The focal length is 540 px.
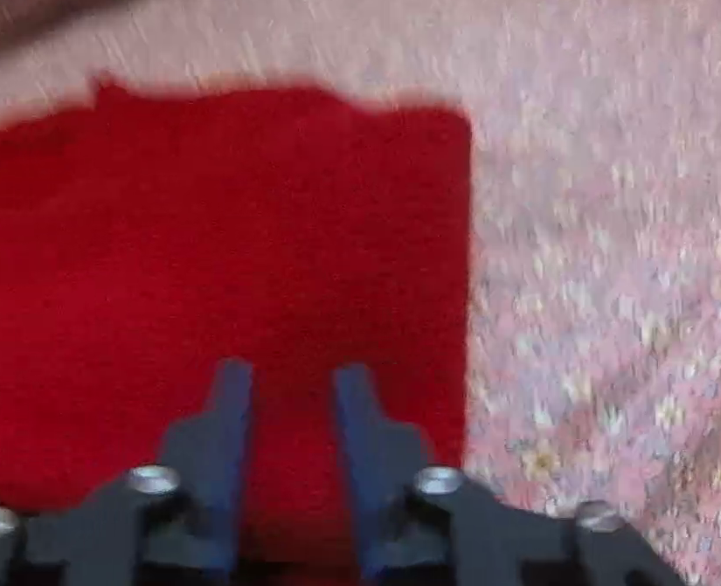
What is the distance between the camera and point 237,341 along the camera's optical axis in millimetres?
139

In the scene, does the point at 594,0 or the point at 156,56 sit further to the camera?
the point at 156,56

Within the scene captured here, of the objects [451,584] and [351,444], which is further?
[351,444]

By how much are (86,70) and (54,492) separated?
0.909 ft

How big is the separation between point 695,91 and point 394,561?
0.241 meters

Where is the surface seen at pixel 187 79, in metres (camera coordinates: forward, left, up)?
(0.260, 0.091, 0.114)

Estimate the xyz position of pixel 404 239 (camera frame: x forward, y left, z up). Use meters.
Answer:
(0.150, -0.012, 0.015)

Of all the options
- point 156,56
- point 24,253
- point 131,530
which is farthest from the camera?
point 156,56

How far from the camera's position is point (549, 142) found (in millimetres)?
199

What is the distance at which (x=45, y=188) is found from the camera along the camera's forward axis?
22.3 cm

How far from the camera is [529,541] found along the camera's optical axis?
0.234 feet

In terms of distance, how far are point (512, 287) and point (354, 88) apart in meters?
0.123

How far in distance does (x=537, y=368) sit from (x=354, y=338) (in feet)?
0.187

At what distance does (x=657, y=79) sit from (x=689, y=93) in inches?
0.67

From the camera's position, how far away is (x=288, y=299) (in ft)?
0.473

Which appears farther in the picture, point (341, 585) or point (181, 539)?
point (341, 585)

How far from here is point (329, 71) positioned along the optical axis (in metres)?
0.244

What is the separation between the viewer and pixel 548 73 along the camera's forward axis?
0.221 meters

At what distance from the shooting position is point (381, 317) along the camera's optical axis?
14.2 centimetres

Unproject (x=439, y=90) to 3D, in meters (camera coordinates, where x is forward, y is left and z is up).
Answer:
(0.224, -0.037, 0.088)

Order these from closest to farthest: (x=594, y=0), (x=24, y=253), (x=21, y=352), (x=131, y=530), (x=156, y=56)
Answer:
(x=131, y=530), (x=21, y=352), (x=24, y=253), (x=594, y=0), (x=156, y=56)

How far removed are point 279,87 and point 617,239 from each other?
0.149 metres

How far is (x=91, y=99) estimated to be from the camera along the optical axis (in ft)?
0.838
